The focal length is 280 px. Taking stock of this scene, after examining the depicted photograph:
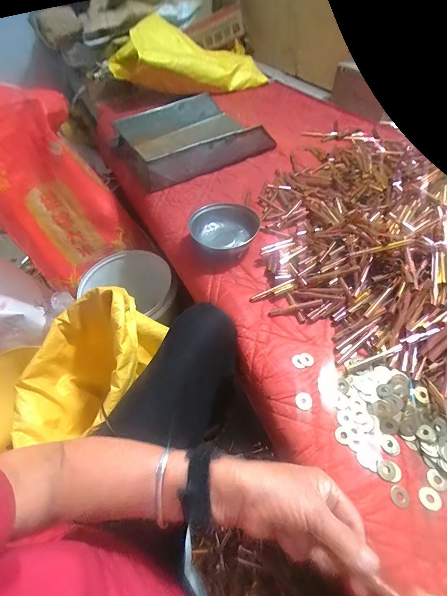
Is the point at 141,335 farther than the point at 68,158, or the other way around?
the point at 68,158

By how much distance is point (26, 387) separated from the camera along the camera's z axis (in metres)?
0.576

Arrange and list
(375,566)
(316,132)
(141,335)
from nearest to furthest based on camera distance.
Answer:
(375,566) < (141,335) < (316,132)

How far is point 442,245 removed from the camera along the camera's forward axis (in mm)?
455

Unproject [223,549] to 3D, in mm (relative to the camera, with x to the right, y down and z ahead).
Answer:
(0, 514, 582)

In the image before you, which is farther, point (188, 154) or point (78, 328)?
point (188, 154)

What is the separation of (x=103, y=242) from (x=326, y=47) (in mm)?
1164

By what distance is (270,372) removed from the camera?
0.431 metres

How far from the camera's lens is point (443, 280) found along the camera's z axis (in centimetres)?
43.4

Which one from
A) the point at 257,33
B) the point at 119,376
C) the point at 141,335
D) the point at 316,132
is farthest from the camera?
the point at 257,33

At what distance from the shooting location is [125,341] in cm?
50.8

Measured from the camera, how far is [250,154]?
0.815 metres

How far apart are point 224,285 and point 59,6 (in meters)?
1.010

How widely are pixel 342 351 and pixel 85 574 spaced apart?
0.393 m

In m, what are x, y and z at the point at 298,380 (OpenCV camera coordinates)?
(0.111, 0.122, 0.421)

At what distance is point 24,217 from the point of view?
0.742 meters

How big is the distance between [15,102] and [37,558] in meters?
0.732

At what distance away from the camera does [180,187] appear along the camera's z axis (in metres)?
0.768

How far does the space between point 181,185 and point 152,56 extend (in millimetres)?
510

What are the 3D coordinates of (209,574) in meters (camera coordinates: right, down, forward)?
(-0.030, 0.571, 0.588)

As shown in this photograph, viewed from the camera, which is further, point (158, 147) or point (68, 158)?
point (158, 147)

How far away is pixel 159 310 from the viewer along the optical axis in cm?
76.0

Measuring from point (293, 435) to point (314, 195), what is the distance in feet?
1.723
